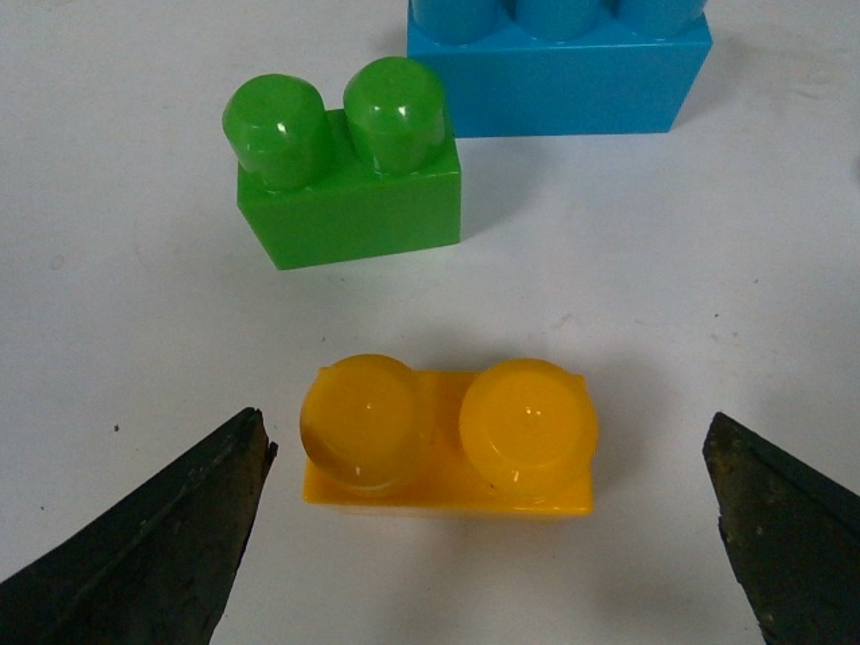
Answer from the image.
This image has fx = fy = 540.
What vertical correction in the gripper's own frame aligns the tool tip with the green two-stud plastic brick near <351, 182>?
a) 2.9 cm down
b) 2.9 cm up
b) 2.9 cm up
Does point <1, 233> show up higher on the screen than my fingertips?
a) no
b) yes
b) yes
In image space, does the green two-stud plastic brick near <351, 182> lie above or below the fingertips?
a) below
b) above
b) above
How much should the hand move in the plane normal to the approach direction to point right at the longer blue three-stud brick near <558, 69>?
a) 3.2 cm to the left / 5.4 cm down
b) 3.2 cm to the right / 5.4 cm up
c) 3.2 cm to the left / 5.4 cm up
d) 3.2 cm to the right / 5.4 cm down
b) 3.2 cm to the right / 5.4 cm up
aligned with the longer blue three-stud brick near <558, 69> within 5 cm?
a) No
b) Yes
a) No
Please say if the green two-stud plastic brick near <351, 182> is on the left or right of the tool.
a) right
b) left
b) left
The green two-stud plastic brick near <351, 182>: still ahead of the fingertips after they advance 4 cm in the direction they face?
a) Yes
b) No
a) Yes
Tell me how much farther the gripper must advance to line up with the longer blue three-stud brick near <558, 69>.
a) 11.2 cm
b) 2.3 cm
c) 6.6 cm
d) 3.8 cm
a) 11.2 cm
